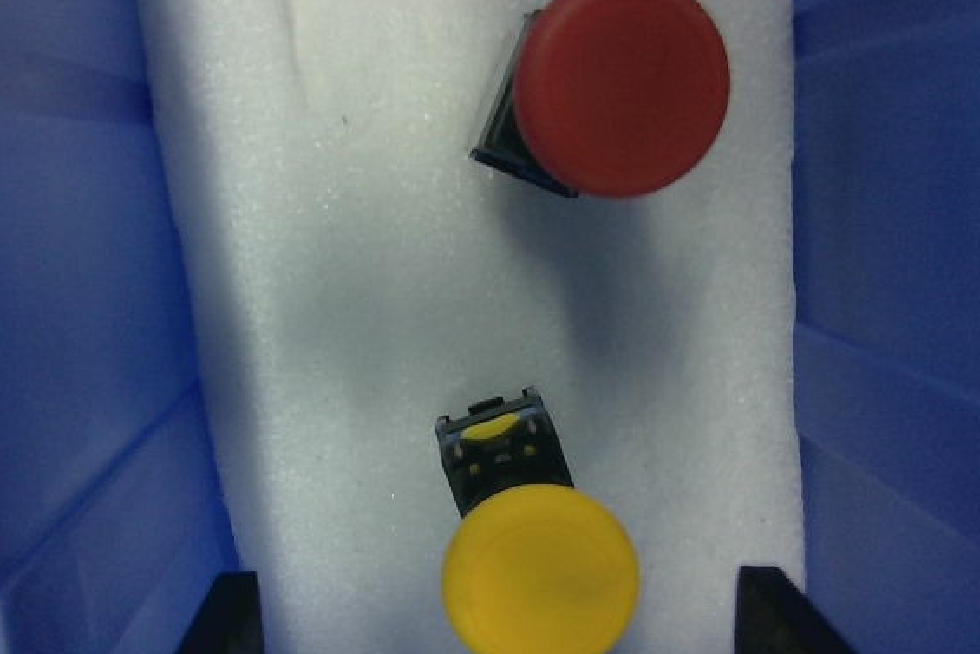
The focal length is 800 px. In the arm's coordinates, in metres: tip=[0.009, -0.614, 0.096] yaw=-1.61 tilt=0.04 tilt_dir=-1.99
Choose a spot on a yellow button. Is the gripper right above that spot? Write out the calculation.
Yellow button: at (542, 578)
Spot straight below the gripper: (492, 591)
Error right in the picture ≈ 0.009 m
Error up in the picture ≈ 0.006 m
Picture right, in the arm's axes = (cos(yaw), sin(yaw)) = (cos(-1.61), sin(-1.61)) = (-0.039, -0.999)
Picture up, in the arm's axes = (-sin(yaw), cos(yaw)) = (0.999, -0.039)
Move = error right × picture right + error up × picture up = 0.009 × (-0.039, -0.999) + 0.006 × (0.999, -0.039) = (0.006, -0.009) m
Target = tip + move = (0.009, -0.614) + (0.006, -0.009) = (0.015, -0.623) m
Distance to move = √(0.006² + (-0.009)²) = 0.011 m
Lined up (within 0.02 m)? 0.011 < 0.02, so yes
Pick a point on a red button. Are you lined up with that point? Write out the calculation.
Red button: at (627, 84)
Spot straight below the gripper: (492, 591)
Error right in the picture ≈ 0.023 m
Error up in the picture ≈ 0.097 m
Picture right, in the arm's axes = (cos(yaw), sin(yaw)) = (cos(-1.61), sin(-1.61)) = (-0.039, -0.999)
Picture up, in the arm's axes = (-sin(yaw), cos(yaw)) = (0.999, -0.039)
Move = error right × picture right + error up × picture up = 0.023 × (-0.039, -0.999) + 0.097 × (0.999, -0.039) = (0.096, -0.027) m
Target = tip + move = (0.009, -0.614) + (0.096, -0.027) = (0.105, -0.641) m
Distance to move = √(0.096² + (-0.027)²) = 0.100 m
Lined up (within 0.02 m)? 0.100 ≥ 0.02, so no
